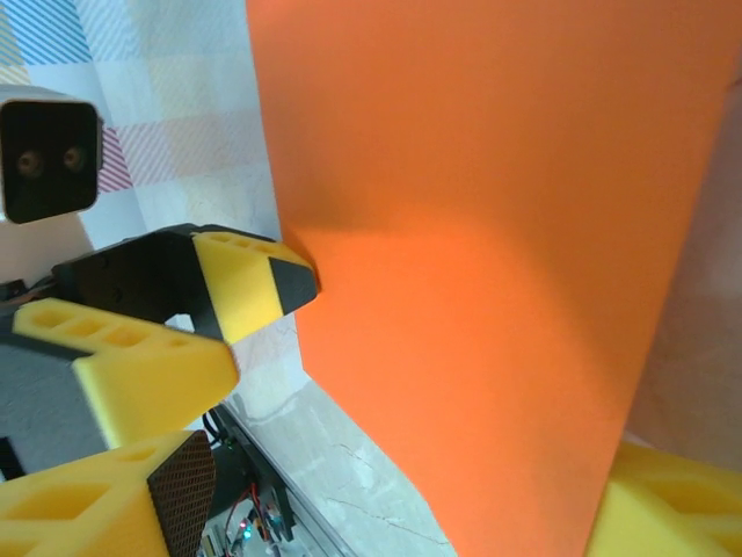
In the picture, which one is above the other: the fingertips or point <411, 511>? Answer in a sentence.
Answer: In the picture, the fingertips are above point <411, 511>.
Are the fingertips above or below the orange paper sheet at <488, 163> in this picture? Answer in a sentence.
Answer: The fingertips appear below the orange paper sheet at <488, 163> in the picture.
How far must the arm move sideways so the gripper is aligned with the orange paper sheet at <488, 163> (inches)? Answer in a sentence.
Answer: The TCP must translate sideways to align with the orange paper sheet at <488, 163>, by 1.1 inches right.
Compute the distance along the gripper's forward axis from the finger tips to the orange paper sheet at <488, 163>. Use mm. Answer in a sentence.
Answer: Along where the gripper points, the separation between its tips and the orange paper sheet at <488, 163> is 40 millimetres.
